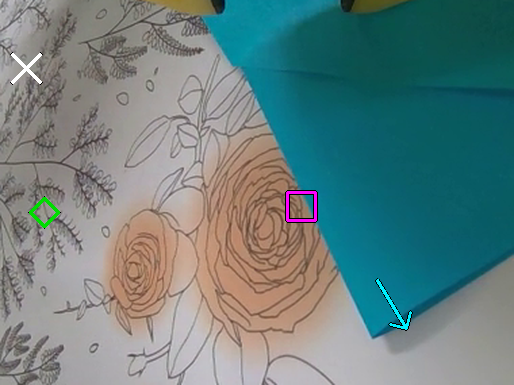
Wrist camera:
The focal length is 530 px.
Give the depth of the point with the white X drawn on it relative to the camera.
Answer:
about 207 millimeters
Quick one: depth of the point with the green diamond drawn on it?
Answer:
about 173 millimeters
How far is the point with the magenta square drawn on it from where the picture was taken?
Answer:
about 95 millimeters
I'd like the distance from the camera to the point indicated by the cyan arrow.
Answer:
about 77 millimeters
